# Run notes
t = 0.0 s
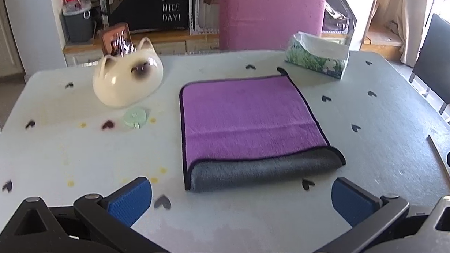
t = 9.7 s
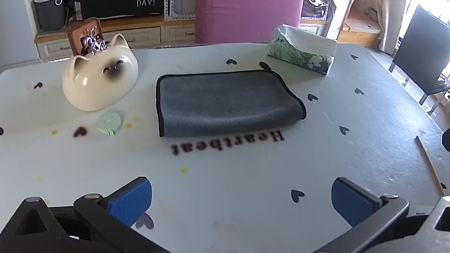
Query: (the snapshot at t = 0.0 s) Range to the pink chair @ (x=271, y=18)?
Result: 174.1 cm
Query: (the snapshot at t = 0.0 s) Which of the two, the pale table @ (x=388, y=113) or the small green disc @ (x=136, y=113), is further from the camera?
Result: the pale table
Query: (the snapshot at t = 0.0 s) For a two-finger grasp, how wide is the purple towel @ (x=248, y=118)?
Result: 29.4 cm
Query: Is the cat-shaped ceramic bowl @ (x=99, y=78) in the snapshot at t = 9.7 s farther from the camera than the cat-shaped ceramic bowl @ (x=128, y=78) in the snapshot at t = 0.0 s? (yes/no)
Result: no
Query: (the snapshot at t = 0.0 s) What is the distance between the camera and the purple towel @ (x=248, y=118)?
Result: 58.3 cm
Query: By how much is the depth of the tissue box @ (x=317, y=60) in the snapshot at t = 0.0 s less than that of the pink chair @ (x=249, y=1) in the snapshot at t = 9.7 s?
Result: 92.8 cm
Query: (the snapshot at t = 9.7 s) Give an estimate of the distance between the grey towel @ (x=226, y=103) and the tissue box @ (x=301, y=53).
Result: 26.3 cm
